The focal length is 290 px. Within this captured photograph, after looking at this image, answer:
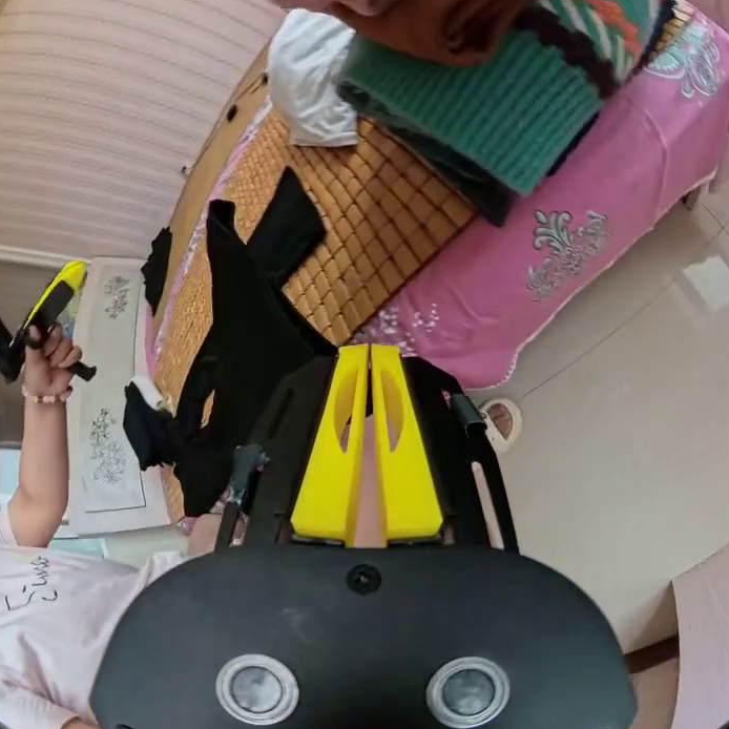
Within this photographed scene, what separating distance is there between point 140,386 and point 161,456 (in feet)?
0.984

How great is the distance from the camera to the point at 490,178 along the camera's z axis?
7.63 inches

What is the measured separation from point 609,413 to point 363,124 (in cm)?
73.2

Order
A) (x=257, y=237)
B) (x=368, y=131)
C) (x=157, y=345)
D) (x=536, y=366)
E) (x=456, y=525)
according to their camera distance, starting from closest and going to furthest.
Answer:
(x=456, y=525)
(x=368, y=131)
(x=257, y=237)
(x=536, y=366)
(x=157, y=345)

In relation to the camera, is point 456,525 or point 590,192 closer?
point 456,525

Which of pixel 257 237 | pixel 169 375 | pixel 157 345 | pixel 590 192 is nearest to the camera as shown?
pixel 590 192

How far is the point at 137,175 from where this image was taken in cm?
132.5

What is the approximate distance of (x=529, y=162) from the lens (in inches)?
5.69

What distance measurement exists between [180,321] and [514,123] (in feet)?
3.847

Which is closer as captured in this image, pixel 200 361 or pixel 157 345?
pixel 200 361

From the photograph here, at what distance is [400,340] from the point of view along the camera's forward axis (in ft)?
1.027

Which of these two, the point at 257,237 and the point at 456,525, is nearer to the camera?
the point at 456,525

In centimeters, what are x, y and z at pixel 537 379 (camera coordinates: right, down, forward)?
(41.3, 4.0, 63.6)

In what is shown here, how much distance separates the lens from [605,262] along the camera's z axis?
302 mm

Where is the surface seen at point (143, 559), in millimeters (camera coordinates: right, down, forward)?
(-1128, 1016, 1070)

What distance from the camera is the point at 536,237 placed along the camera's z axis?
223 mm

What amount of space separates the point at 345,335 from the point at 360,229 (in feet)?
0.439

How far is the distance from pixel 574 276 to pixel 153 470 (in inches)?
72.68

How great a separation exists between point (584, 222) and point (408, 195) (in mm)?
185

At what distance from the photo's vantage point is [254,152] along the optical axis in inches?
26.22

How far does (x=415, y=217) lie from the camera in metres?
0.285

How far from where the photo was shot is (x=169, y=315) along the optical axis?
1182mm

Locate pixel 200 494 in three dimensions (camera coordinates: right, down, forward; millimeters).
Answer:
(-485, 389, 753)
